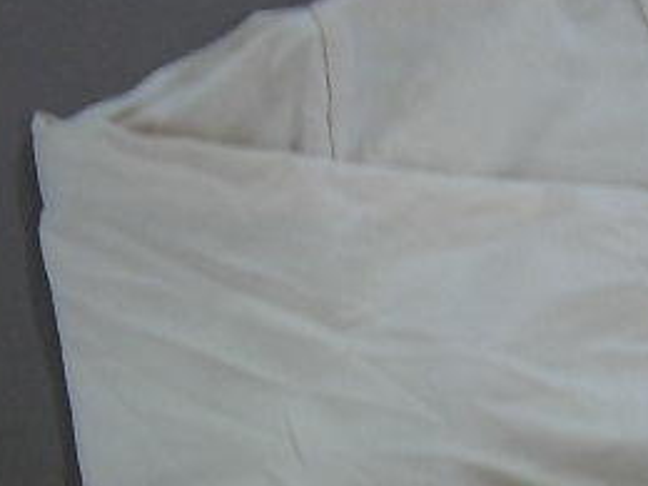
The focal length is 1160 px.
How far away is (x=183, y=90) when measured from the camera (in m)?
0.365

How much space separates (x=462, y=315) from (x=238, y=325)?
67mm

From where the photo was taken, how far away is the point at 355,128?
37.0 cm

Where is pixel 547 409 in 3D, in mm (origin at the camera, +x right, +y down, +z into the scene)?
(67, 50, 344)

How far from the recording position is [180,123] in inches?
14.28

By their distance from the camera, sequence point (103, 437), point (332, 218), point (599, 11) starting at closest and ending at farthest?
1. point (103, 437)
2. point (332, 218)
3. point (599, 11)

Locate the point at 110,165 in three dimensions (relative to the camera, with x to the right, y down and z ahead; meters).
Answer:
(-0.062, -0.022, 0.357)

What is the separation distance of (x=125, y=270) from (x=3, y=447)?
6.1cm

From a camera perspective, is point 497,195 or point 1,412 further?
point 497,195

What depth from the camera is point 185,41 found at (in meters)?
0.377

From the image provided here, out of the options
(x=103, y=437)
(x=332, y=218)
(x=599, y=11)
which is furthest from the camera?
(x=599, y=11)

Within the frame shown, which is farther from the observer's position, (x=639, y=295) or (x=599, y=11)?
(x=599, y=11)

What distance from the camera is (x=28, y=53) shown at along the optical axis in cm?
37.1

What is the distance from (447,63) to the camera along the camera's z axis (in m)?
0.377

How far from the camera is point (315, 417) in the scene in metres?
0.342

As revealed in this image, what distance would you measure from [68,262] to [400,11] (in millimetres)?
130

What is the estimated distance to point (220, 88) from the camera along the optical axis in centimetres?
36.6

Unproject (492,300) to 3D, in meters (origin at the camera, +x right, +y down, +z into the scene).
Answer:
(0.051, 0.017, 0.353)

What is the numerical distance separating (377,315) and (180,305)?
5.8cm

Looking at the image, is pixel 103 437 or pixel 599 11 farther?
pixel 599 11

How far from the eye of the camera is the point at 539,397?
345mm

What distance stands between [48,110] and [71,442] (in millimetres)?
100

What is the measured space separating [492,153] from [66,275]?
0.440ft
